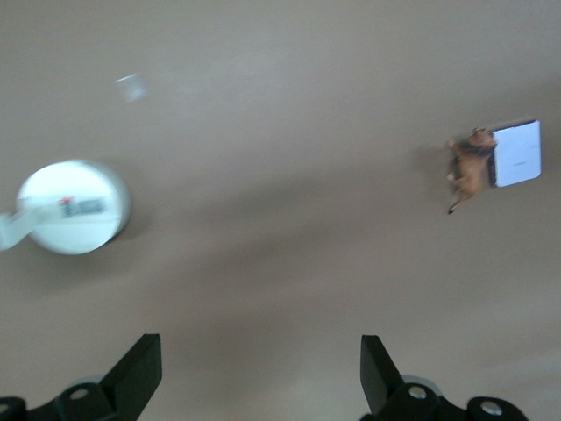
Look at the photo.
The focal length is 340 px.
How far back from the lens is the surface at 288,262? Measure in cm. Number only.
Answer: 51.6
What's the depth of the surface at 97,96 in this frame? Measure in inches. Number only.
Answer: 17.0
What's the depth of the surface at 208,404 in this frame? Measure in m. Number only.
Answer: 0.562
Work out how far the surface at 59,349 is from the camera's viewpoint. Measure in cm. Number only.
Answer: 51.1
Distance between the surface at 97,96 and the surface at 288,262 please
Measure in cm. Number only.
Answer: 34.3
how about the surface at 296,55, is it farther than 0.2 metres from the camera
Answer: yes
